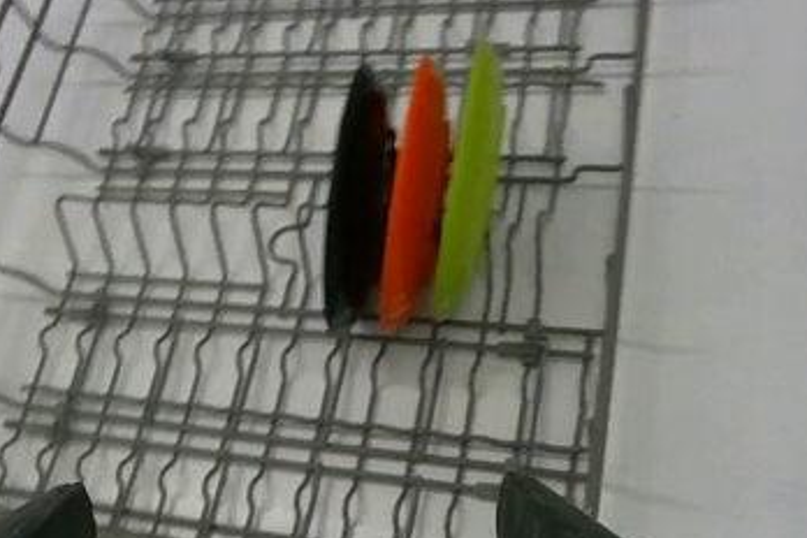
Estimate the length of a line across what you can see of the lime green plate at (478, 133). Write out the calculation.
Actual span ≈ 13.1 cm
Edges: (451, 313), (494, 50)
Apparent span = √((494 - 451)² + (313 - 50)²) = 266 px
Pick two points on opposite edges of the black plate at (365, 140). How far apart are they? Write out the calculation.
Actual span ≈ 12.9 cm
Edges: (344, 329), (373, 78)
Apparent span = √((373 - 344)² + (329 - 78)²) = 253 px
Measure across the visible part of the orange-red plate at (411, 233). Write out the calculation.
Actual span ≈ 12.8 cm
Edges: (400, 325), (436, 67)
Apparent span = √((436 - 400)² + (325 - 67)²) = 260 px
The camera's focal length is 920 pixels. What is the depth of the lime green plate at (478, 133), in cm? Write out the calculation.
Depth = focal length · actual span / apparent span = 920 · 13.1 / 266 = 45.3 cm
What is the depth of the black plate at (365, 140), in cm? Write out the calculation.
Depth = focal length · actual span / apparent span = 920 · 12.9 / 253 = 46.9 cm
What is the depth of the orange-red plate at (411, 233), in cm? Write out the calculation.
Depth = focal length · actual span / apparent span = 920 · 12.8 / 260 = 45.3 cm
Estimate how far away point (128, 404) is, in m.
0.58
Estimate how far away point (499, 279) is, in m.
0.55
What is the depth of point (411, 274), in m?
0.45
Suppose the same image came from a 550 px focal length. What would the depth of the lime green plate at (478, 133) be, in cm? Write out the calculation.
Depth = focal length · actual span / apparent span = 550 · 13.1 / 266 = 27.1 cm
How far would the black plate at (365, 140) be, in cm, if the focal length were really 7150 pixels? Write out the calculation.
Depth = focal length · actual span / apparent span = 7150 · 12.9 / 253 = 364.6 cm
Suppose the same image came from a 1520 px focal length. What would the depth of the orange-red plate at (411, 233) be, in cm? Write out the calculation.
Depth = focal length · actual span / apparent span = 1520 · 12.8 / 260 = 74.8 cm
